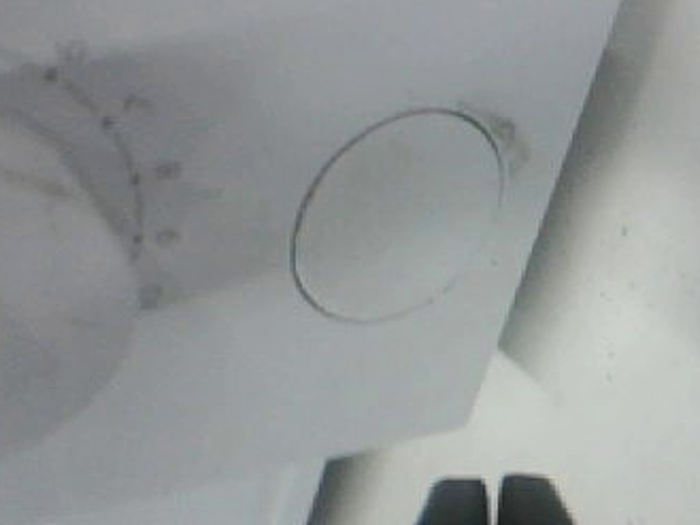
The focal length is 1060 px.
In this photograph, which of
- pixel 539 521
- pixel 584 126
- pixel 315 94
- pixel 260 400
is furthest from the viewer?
pixel 584 126

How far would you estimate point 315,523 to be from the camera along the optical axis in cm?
26.6

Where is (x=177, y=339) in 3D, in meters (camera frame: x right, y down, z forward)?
(-0.022, 0.010, 0.143)

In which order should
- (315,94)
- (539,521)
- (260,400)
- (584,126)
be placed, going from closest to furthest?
(539,521)
(315,94)
(260,400)
(584,126)

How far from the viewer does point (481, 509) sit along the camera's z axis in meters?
0.107

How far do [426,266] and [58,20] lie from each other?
0.219 ft

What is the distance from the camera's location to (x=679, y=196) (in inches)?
6.54

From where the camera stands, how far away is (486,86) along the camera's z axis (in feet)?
0.482

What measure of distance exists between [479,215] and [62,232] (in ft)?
0.231

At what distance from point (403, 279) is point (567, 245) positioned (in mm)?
43

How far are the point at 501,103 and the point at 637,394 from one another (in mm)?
59

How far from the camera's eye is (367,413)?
0.172 metres

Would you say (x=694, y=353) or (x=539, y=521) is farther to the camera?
(x=694, y=353)

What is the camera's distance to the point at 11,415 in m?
0.117

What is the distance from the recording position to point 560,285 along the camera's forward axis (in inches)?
7.49

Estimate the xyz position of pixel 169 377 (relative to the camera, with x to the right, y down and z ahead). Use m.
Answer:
(-0.024, 0.015, 0.146)

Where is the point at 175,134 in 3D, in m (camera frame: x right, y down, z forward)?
(-0.020, -0.015, 0.126)

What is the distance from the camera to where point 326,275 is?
5.93 inches

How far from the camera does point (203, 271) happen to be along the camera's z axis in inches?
5.47

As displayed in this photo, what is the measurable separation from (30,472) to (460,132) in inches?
2.86

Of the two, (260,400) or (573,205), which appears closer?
(260,400)

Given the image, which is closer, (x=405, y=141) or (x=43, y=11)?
(x=43, y=11)
